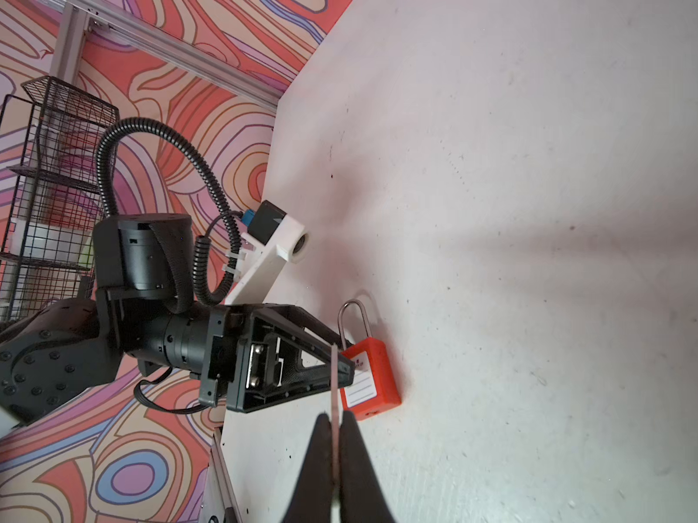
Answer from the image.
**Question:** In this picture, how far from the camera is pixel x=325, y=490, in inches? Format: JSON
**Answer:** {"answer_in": 2.5}

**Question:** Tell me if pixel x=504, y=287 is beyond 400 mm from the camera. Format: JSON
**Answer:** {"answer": false}

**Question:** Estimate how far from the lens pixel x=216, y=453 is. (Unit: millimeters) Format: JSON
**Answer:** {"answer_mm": 595}

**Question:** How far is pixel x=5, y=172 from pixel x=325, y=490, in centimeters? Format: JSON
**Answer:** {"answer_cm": 71.6}

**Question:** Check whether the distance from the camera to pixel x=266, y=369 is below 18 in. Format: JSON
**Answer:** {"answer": true}

